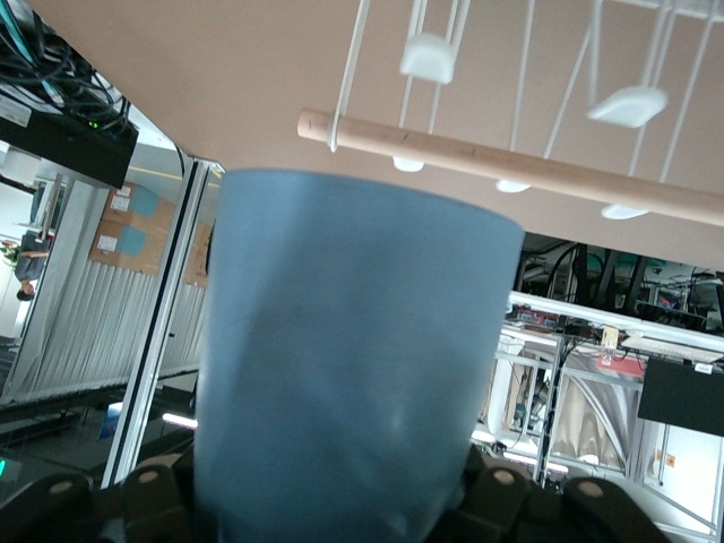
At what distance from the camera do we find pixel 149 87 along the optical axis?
618mm

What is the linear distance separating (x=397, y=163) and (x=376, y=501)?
0.164m

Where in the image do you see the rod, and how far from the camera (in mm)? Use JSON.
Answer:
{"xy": [508, 169], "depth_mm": 203}

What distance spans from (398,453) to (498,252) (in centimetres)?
4.7

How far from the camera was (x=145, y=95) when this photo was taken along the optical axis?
0.647 m

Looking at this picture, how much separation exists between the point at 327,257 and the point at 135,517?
0.213ft

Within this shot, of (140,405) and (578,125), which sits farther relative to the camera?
(140,405)

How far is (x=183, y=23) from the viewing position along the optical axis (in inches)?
17.56

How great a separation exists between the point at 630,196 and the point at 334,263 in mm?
179

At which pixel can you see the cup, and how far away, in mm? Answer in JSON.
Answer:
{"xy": [345, 352], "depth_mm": 85}

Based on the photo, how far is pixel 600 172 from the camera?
0.203 meters

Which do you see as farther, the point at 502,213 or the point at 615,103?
the point at 502,213

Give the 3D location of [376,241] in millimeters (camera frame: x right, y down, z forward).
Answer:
(2, -7, 83)

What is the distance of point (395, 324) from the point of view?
0.281ft

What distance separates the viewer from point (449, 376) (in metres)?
0.093

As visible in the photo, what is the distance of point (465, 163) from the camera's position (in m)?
0.205

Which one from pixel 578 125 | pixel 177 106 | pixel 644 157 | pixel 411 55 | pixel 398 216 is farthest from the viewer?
pixel 177 106

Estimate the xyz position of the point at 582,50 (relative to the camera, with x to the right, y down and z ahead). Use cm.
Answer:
(17.5, -18.3, 35.2)

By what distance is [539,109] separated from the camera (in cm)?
45.9
